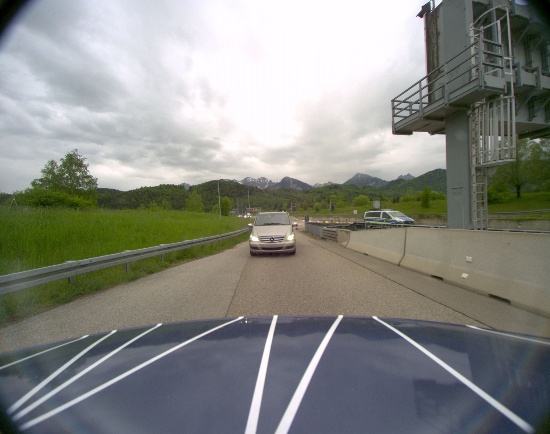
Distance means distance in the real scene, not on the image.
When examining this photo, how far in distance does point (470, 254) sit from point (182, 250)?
325 inches

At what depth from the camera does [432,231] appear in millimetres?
8396

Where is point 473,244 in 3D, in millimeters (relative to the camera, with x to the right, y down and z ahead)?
(3881, 490, 3805)

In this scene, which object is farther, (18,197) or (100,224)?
(18,197)

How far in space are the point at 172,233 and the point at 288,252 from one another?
8.01 meters

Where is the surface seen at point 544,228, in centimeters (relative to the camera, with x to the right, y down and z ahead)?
(1903, 65, 1368)

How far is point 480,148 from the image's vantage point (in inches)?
235

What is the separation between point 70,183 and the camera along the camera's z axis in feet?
98.0

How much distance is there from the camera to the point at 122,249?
24.5ft

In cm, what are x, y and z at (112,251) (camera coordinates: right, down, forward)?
(-620, 123, 732)

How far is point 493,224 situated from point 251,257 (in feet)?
69.6

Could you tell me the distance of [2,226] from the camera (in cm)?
655

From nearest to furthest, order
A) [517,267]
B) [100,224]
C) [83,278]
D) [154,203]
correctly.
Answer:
[517,267], [83,278], [100,224], [154,203]

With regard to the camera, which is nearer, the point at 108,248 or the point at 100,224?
the point at 108,248

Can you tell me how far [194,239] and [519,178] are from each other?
53387 mm

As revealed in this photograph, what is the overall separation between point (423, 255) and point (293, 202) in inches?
2440

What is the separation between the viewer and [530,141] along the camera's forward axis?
9.66m

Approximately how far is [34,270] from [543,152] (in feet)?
180

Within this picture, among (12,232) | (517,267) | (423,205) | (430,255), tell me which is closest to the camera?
(517,267)

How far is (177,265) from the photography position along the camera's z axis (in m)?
7.18

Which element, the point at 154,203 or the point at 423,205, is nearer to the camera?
the point at 154,203

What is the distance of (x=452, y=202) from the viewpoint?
666 cm

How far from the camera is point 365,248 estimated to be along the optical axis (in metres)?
7.68
